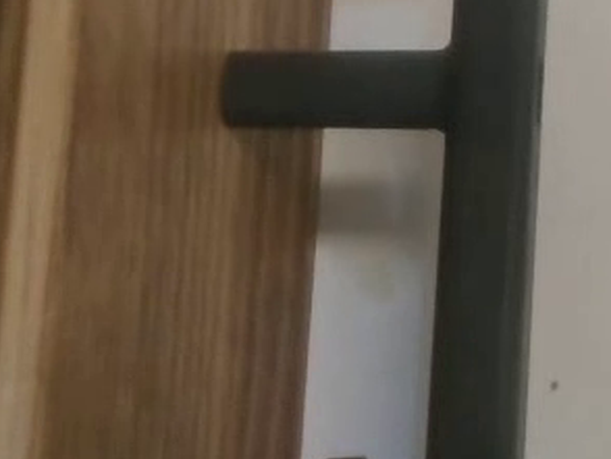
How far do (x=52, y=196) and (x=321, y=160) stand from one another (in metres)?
0.122

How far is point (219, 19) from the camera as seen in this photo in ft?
0.722

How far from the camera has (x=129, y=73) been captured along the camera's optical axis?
0.613 ft

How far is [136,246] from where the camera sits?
0.191 metres

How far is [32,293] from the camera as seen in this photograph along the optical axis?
165mm

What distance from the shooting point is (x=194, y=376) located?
0.213m

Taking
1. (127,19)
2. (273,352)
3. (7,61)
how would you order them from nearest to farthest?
(7,61) → (127,19) → (273,352)

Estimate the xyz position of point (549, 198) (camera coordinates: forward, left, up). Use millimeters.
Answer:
(267, -52, 7)

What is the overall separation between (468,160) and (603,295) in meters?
0.070

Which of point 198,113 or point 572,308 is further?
point 572,308

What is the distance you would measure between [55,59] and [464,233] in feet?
0.237

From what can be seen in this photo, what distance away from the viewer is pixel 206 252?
0.218 metres

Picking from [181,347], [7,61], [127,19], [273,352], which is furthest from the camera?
[273,352]

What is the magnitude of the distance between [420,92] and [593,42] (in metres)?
0.073

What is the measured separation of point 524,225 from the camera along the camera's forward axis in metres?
0.205

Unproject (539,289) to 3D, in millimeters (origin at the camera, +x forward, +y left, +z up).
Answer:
(265, -50, -13)

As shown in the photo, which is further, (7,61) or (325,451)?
(325,451)

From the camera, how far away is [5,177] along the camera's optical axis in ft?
0.533

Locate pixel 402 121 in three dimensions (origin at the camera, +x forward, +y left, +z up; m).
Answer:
(0.215, -0.017, 0.019)

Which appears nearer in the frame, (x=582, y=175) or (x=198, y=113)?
(x=198, y=113)

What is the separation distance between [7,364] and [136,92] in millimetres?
48

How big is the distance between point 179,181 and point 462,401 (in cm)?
5.8

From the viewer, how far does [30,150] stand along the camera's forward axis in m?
0.165
